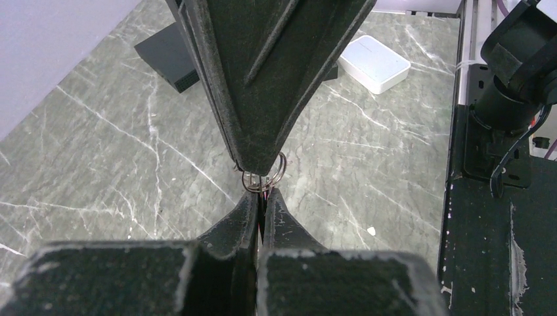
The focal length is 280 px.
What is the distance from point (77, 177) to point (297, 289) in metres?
0.51

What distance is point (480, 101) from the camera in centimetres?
36.0

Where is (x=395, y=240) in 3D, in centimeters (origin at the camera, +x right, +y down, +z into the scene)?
(13.4, 9.1, 32.0)

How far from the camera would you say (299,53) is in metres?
0.10

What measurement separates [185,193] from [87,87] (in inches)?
13.36

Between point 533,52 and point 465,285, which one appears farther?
point 465,285

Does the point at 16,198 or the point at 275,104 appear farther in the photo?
the point at 16,198

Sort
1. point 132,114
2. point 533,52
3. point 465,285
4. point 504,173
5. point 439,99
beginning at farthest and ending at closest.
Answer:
1. point 132,114
2. point 439,99
3. point 504,173
4. point 465,285
5. point 533,52

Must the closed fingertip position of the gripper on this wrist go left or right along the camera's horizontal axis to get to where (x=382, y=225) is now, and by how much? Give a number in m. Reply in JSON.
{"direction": "right", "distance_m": 0.128}

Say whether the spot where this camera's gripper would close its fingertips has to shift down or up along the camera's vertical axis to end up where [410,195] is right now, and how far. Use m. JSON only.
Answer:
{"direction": "down", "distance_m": 0.026}

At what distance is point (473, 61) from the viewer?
0.44 meters

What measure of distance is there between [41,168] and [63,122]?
0.311 ft

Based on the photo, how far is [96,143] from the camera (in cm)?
46.1

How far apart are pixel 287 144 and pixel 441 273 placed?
0.24 meters

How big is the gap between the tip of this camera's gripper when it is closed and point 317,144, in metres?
0.26

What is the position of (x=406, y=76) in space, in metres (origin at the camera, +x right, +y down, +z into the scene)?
(0.201, -0.130, 0.438)

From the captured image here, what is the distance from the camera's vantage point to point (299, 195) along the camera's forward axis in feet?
1.20

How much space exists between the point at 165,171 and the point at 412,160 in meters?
0.34

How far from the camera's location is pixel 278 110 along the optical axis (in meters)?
0.10

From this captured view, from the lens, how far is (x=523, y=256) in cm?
28.9

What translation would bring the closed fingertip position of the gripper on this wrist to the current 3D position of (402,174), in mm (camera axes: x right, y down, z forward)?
(166, 2, 211)

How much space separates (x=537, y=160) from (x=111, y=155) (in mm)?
587

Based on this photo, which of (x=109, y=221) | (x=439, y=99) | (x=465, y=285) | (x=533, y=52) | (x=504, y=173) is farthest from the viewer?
(x=439, y=99)

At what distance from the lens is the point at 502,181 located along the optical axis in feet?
1.07

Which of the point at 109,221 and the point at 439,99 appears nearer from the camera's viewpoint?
the point at 109,221

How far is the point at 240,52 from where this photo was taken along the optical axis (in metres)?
0.09

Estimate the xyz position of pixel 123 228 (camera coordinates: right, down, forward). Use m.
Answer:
(-0.206, 0.091, 0.374)
